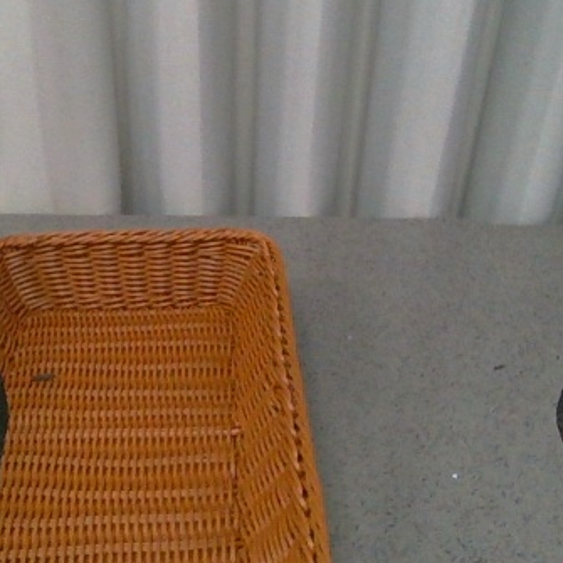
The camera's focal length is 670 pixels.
The lateral and vertical move bringing the gripper in line with the basket located at <158, 505> is 41 mm left and 265 mm down.
Along the gripper's pointing direction, the basket located at <158, 505> lies ahead of the fingertips by 186 mm.
